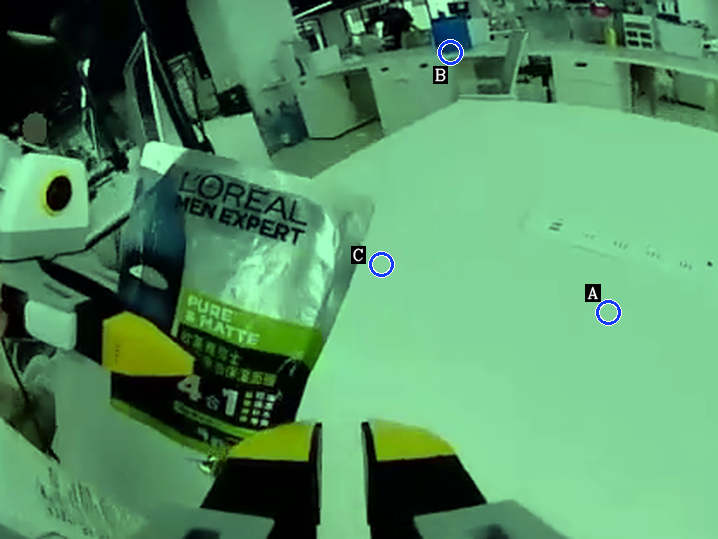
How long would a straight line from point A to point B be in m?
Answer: Point B lies at a distance from point A of about 2.623 m.
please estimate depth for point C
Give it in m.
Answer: Point C lies at roughly 0.416 m from the camera.
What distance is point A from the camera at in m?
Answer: The depth of point A is 0.266 m.
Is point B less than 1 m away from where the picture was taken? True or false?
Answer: False.
